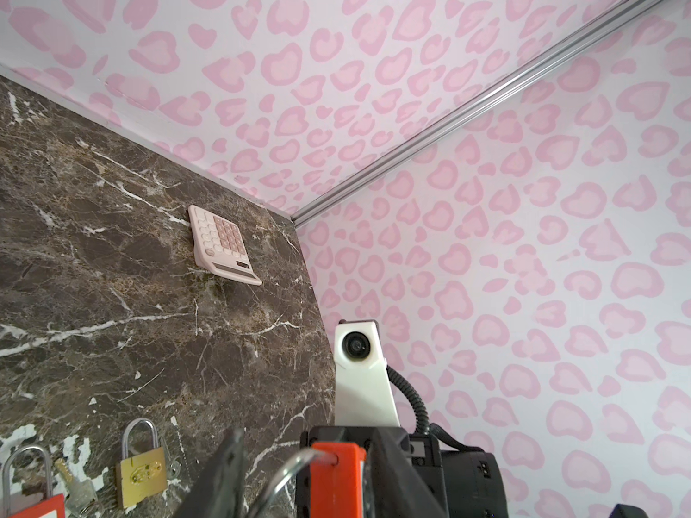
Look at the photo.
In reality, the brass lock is 47 millimetres wide.
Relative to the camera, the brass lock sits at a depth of 312 millimetres.
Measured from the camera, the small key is 277 millimetres away.
